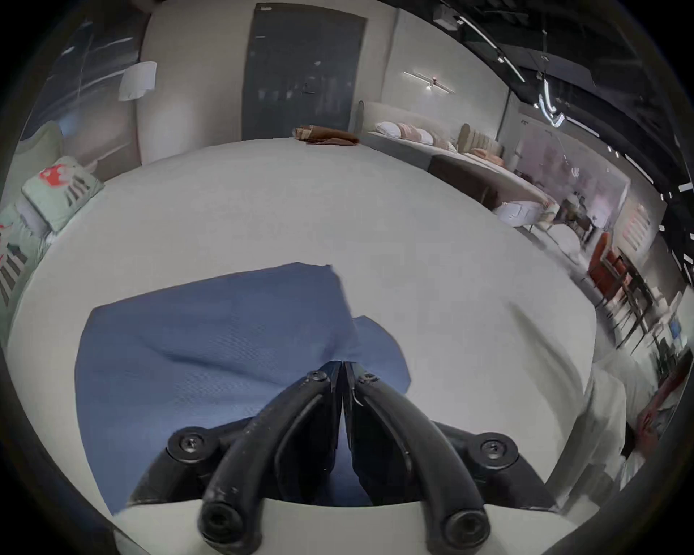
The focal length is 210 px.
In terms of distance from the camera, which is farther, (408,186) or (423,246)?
(408,186)

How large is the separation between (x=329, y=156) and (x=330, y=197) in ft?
1.240

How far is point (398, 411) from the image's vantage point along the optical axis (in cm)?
6.2

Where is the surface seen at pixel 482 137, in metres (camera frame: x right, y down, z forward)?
(3.108, -3.204, 3.331)

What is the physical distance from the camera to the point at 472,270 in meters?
0.252

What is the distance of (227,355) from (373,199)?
0.350 meters

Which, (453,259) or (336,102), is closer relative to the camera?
(453,259)

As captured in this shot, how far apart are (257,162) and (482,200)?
147.4 cm

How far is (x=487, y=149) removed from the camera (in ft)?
11.830

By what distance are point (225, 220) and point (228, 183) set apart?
0.185 m

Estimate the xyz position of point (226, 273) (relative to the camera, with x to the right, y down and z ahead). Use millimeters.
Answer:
(-123, -4, 186)

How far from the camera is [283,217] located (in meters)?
0.280

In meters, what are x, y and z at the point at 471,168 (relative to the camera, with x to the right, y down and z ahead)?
(0.986, -0.866, 1.301)

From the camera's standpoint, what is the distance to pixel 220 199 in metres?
0.312

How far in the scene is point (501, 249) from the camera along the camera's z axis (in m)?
0.323

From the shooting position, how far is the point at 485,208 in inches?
19.73

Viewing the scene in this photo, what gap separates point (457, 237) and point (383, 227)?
5.33 inches

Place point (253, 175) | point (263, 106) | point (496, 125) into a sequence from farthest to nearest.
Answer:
point (496, 125) > point (263, 106) > point (253, 175)

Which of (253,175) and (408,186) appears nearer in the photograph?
(253,175)

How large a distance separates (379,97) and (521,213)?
8.151ft

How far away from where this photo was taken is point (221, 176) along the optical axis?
40.9cm

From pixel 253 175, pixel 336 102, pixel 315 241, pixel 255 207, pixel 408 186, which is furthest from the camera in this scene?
pixel 336 102

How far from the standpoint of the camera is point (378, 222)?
306mm
